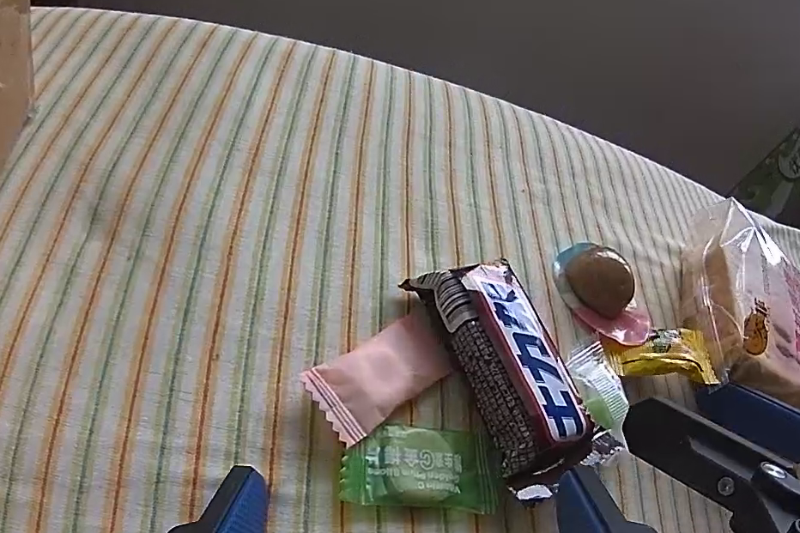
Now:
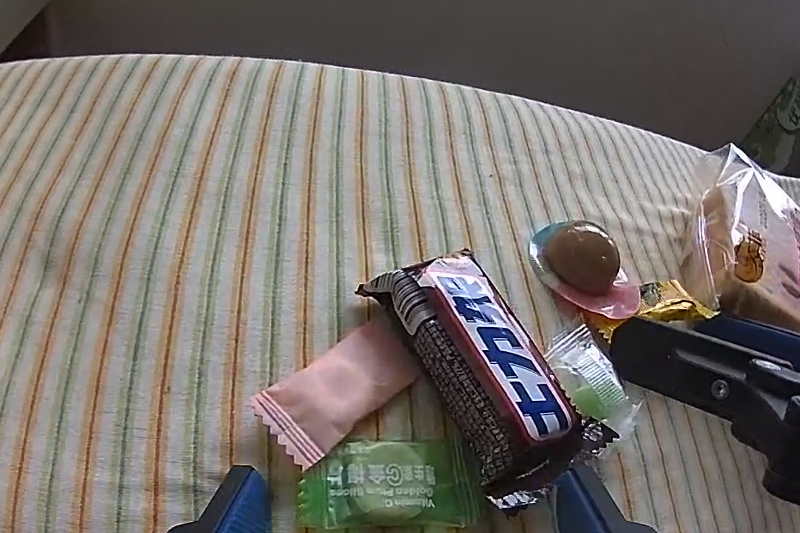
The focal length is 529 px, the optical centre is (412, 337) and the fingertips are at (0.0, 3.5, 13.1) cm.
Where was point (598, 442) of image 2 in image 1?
[604, 449]
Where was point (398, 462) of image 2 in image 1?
[430, 449]
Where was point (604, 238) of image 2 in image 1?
[623, 266]
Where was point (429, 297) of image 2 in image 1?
[473, 300]
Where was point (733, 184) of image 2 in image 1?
[737, 244]
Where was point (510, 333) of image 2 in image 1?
[539, 341]
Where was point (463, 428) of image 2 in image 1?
[489, 423]
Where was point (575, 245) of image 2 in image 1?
[598, 271]
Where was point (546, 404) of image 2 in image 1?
[566, 410]
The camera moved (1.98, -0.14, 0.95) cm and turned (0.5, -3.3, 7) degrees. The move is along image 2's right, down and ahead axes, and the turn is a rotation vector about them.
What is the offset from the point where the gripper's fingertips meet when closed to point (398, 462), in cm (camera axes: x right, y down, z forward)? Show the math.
In image 1: (430, 449)
Lens distortion: small
With the camera's turn undone = (430, 449) rotated by (-0.5, 3.3, -7) degrees = (474, 449)
Parallax in x = 474 - 398 = 76 px
Pixels from centre = 474 - 412 = 62 px
Depth = (focal length · move right - pixels from centre · move ahead) / parallax = (529 · 1.98 - 62 · 0.95) / 76 = (1047.42 - 58.9) / 76 = 988.52 / 76 = 13.0 cm
Right of the camera = (x - centre x) · depth / focal length = (398 - 412) · 13.0 / 529 = -0.3 cm
Down from the camera = (y - centre y) · depth / focal length = (462 - 337) · 13.0 / 529 = 3.1 cm
Offset = (right, down, depth) - fingertips = (-0.3, 3.1, 13.0) - (0.0, 3.5, 13.1) = (-0.3, -0.4, -0.1) cm
Is that point where the fingertips would close? yes
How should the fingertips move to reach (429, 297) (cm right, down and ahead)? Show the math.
In image 1: (473, 300)
Lens distortion: small
With the camera's turn undone = (473, 300) rotated by (-0.5, 3.3, -7) degrees = (499, 295)
Parallax in x = 499 - 429 = 70 px
Pixels from centre = 499 - 412 = 87 px
Depth = (focal length · move right - pixels from centre · move ahead) / parallax = (529 · 1.98 - 87 · 0.95) / 70 = (1047.42 - 82.65) / 70 = 964.77 / 70 = 13.8 cm
Right of the camera = (x - centre x) · depth / focal length = (429 - 412) · 13.8 / 529 = 0.4 cm
Down from the camera = (y - centre y) · depth / focal length = (297 - 337) · 13.8 / 529 = -1.0 cm
Offset = (right, down, depth) - fingertips = (0.4, -1.0, 13.8) - (0.0, 3.5, 13.1) = (0.4, -4.5, 0.7) cm
Is that point where the fingertips would close? no
